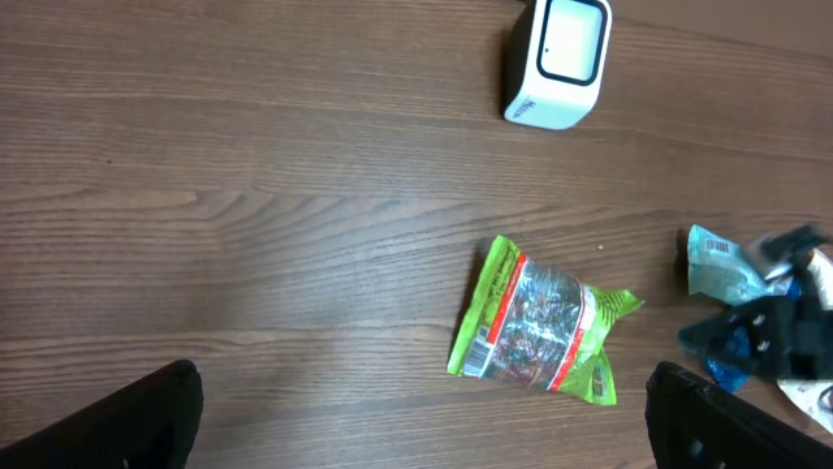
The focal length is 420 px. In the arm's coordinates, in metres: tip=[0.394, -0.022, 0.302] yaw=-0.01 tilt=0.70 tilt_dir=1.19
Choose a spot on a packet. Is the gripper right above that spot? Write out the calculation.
Packet: pixel (539, 318)
Going straight down, the gripper lands at: (317, 331)
Error right in the image ≈ 0.202 m
Error up in the image ≈ 0.014 m
Image right, in the arm's axes = (cos(yaw), sin(yaw)) = (cos(-0.01), sin(-0.01)) = (1.000, -0.010)
Image up, in the arm's axes = (-sin(yaw), cos(yaw)) = (0.010, 1.000)
Move = error right × image right + error up × image up = 0.202 × (1.000, -0.010) + 0.014 × (0.010, 1.000) = (0.202, 0.012) m
Target = tip + move = (0.394, -0.022) + (0.202, 0.012) = (0.596, -0.010) m
Distance to move = √(0.202² + 0.012²) = 0.202 m
Lined up (within 0.02 m)? 0.202 ≥ 0.02, so no
